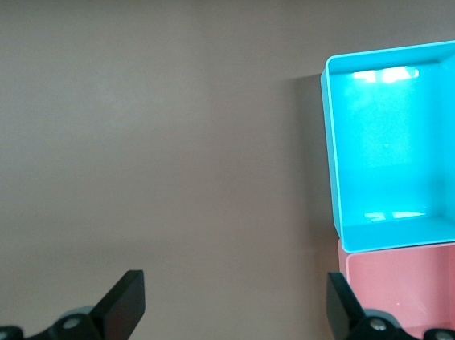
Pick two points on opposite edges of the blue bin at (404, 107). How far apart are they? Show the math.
True span ~ 31.3 cm
Opposite edges: (400, 48), (418, 245)
Apparent span = sqrt((418 - 400)**2 + (245 - 48)**2) = 198 px
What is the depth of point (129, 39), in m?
0.558
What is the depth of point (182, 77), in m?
0.566
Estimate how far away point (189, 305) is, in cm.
62.5
